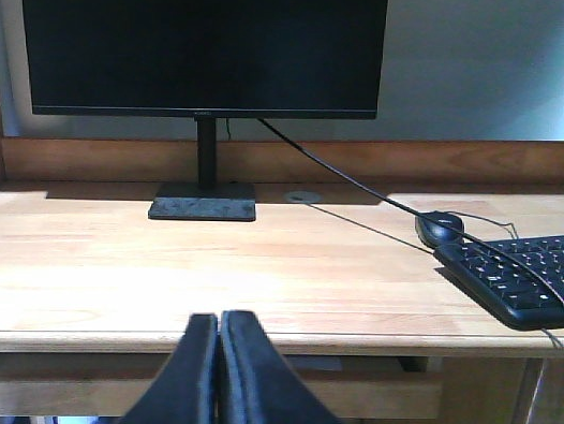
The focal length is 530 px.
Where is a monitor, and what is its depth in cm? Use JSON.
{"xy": [204, 42], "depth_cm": 82.9}
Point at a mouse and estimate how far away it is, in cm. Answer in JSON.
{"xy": [441, 228], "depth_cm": 76.3}
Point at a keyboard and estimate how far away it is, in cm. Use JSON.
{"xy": [510, 279], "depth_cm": 61.7}
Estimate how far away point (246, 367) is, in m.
0.090
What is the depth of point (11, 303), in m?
0.604
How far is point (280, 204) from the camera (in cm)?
92.7
